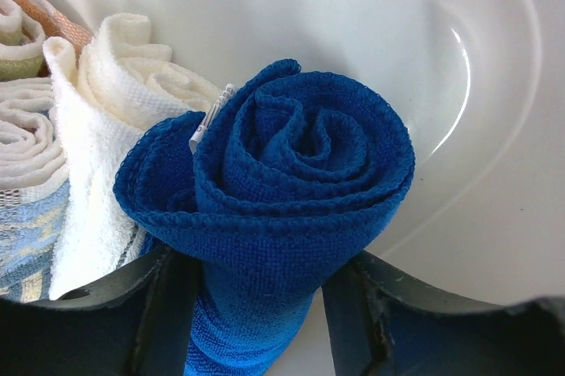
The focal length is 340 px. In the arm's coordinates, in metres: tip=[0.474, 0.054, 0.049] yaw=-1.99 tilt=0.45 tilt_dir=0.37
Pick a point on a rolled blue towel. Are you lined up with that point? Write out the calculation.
Rolled blue towel: pixel (289, 172)
Where the gripper would land: (258, 230)
Error right in the picture: about 0.020 m
Error up in the picture: about 0.051 m
Picture right, in the arm's axes = (cos(yaw), sin(yaw)) = (cos(-1.99), sin(-1.99)) = (-0.407, -0.913)
Picture up, in the arm's axes = (-sin(yaw), cos(yaw)) = (0.913, -0.407)
Move = error right * picture right + error up * picture up = 0.020 * (-0.407, -0.913) + 0.051 * (0.913, -0.407) = (0.038, -0.039) m
Target = tip + move = (0.474, 0.054) + (0.038, -0.039) = (0.512, 0.015) m
Distance to move = sqrt(0.038^2 + (-0.039)^2) = 0.054 m
Lined up (within 0.02 m)? 0.054 >= 0.02, so no
